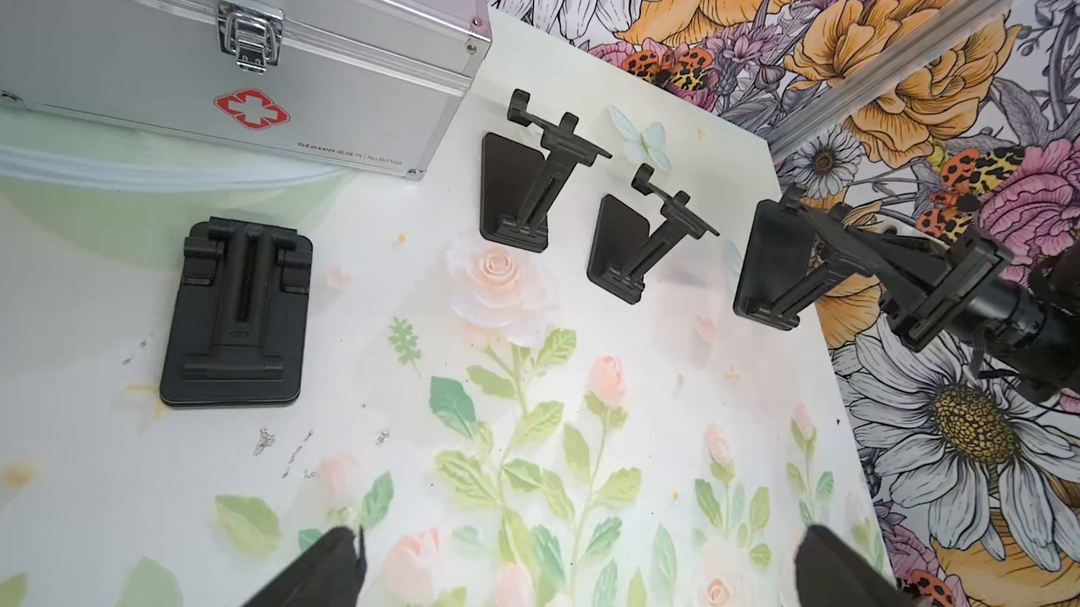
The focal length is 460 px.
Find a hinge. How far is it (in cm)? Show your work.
Pixel: (247, 20)
Opposite edges: (242, 68), (251, 0)
Size in pixels = √((251 − 242)² + (68 − 0)²) = 69 px
Real size ≈ 4.0 cm
Distance from the camera = focal length × real size ÷ size in pixels = 460 × 4.0 ÷ 69 = 26.7 cm
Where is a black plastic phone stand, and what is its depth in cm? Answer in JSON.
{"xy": [621, 252], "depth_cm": 52.9}
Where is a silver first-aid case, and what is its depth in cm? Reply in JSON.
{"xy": [288, 29], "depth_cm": 25.8}
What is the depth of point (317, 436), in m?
0.306
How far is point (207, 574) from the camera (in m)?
0.255
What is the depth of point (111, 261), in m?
0.277
